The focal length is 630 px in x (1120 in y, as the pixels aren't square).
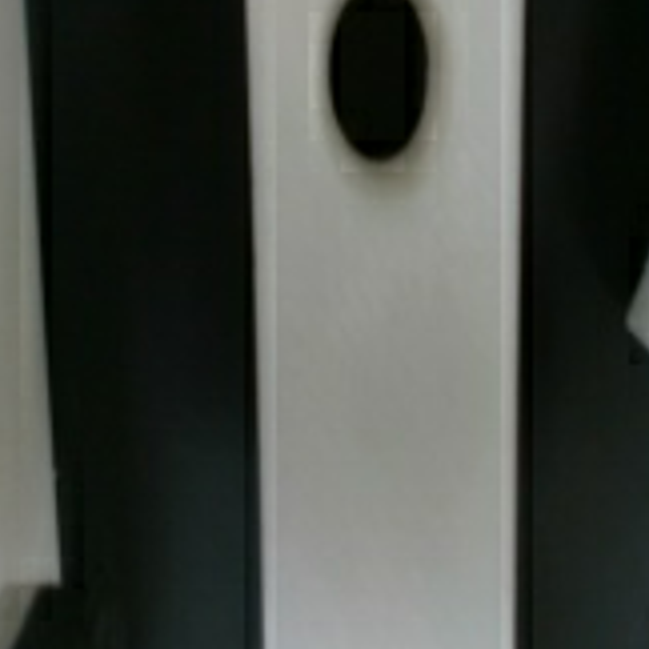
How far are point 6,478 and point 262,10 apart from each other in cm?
6.0

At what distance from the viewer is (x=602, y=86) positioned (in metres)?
0.096

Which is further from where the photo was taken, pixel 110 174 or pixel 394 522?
pixel 110 174

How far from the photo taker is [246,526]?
107 millimetres

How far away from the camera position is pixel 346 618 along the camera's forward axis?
0.078m

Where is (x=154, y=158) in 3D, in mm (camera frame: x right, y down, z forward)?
(-27, -15, 101)

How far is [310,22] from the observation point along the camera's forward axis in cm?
7.0

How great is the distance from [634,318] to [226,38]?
68 millimetres

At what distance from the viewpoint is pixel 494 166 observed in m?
0.070

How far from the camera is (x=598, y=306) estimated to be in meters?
0.100

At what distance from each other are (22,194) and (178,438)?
32 millimetres

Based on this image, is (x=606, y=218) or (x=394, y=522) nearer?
(x=394, y=522)

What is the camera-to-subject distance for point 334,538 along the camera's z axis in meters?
0.077

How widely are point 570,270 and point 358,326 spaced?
44 millimetres

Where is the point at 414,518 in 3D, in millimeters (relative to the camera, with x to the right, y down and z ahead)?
(11, 13, 76)

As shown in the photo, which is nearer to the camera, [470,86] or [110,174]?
[470,86]

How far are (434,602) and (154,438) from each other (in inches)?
2.03

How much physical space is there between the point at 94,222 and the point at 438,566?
62 millimetres

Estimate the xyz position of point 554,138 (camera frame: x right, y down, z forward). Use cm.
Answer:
(3.6, -1.6, 9.7)

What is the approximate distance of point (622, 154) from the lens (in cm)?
9.7

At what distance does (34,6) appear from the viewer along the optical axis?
0.324 feet
